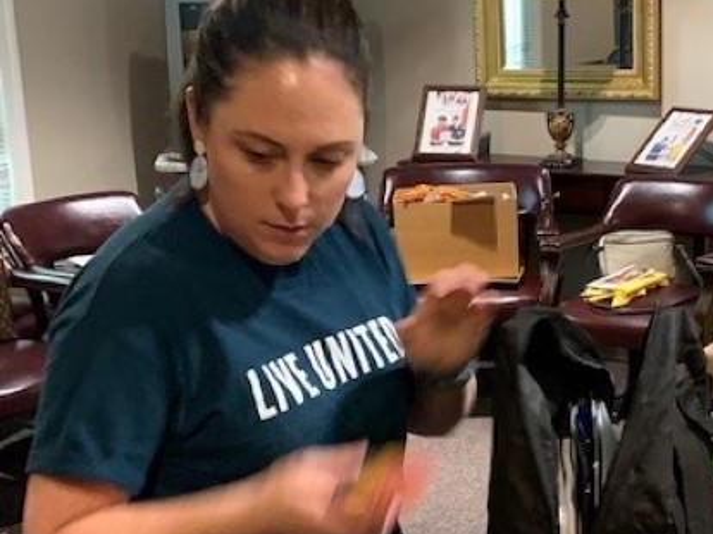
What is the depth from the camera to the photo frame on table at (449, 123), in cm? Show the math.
Opposite edges: (449, 85), (449, 160)
True span across the view ≈ 28.4 cm
Span in pixels = 160 - 85 = 75 px
Focal length ≈ 1450 px
Depth = focal length · true span / span in pixels = 1450 · 28.4 / 75 = 549.1 cm
